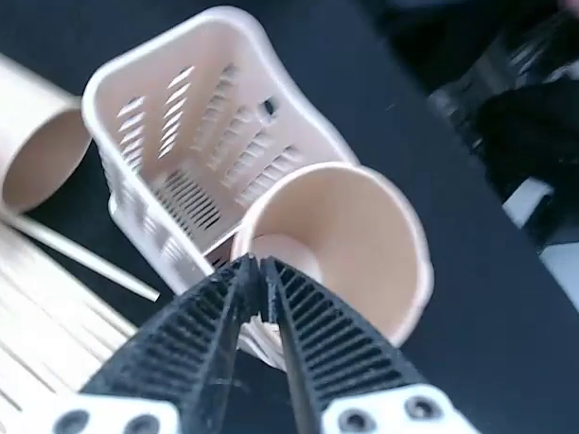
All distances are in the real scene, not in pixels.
Can you estimate how far the spot at pixel column 257, row 391 is from the spot at pixel column 502, row 227? Reply in plain English.

Roughly 30.1 centimetres.

In terms of distance from the camera, does the spot at pixel column 47, row 353 exceed the spot at pixel column 480, row 263?

no

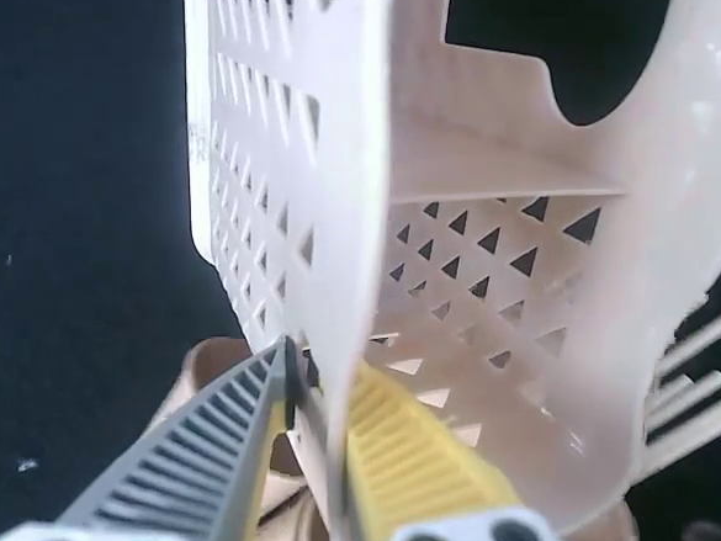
Can you estimate how far the spot at pixel column 428, row 79 is from the spot at pixel column 78, row 53? Reply in plain English.

Roughly 16.5 centimetres.

In terms of distance from the camera, does the spot at pixel column 201, row 433 exceed the spot at pixel column 428, row 79?

no

